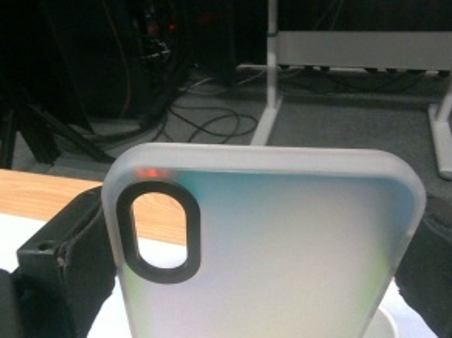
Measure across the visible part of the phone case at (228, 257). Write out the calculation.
Actual span ~ 6.6 cm
Endpoints: (114, 257), (401, 257)
Span in pixels = 401 - 114 = 287 px
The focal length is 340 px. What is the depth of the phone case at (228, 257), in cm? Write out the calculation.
Distance = focal length * actual span / span in pixels = 340 * 6.6 / 287 = 7.8 cm
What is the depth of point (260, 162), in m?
0.066
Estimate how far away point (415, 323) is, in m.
0.277
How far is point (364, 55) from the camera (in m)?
1.407
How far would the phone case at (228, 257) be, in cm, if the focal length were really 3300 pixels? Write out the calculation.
Distance = focal length * actual span / span in pixels = 3300 * 6.6 / 287 = 75.9 cm
